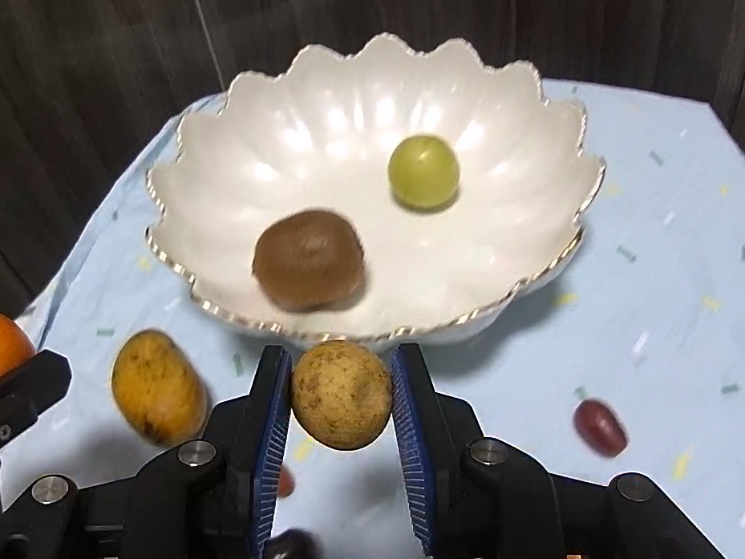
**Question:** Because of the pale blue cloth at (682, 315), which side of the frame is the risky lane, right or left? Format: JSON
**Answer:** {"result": "right"}

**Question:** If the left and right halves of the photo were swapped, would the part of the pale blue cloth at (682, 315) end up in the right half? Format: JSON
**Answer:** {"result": "no"}

